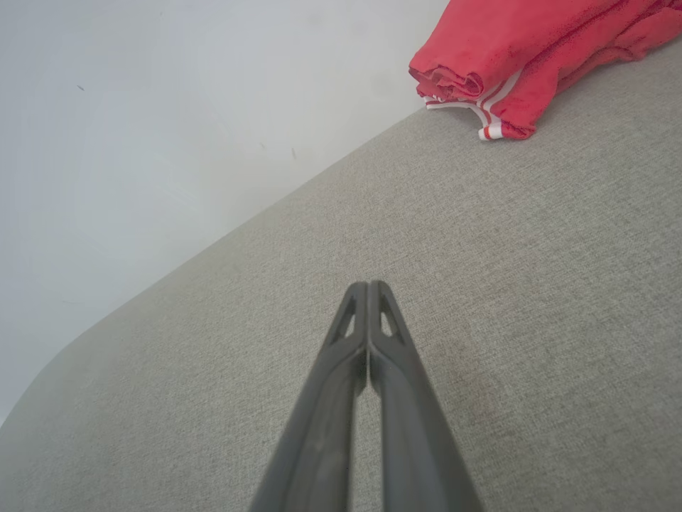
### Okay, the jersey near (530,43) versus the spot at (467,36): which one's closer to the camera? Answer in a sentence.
Of the two, the jersey near (530,43) and the spot at (467,36), the one nearest the camera is the jersey near (530,43).

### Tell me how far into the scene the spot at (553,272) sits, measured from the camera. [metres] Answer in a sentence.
The camera is separated from the spot at (553,272) by 0.158 metres.

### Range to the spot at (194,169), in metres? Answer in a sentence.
Measured from the camera, the spot at (194,169) is 0.618 metres away.

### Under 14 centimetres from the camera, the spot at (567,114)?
No

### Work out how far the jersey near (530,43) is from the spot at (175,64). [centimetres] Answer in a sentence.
distance from the jersey near (530,43) to the spot at (175,64) is roughly 49.5 centimetres

